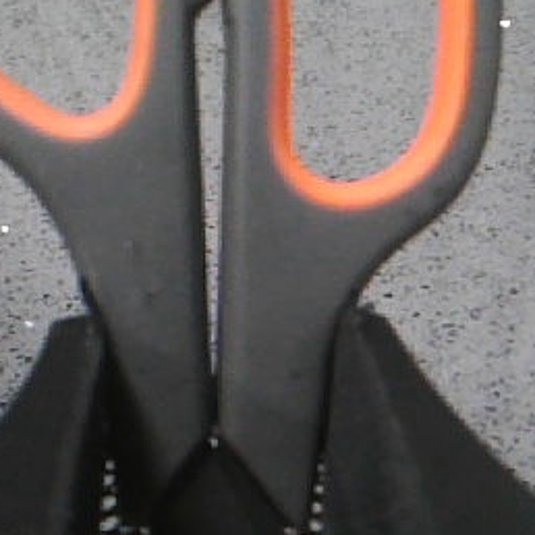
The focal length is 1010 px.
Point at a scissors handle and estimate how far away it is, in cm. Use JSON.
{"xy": [307, 235], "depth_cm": 10.2}
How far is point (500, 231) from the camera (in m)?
0.320
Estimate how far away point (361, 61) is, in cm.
41.3
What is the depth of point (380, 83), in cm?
39.8
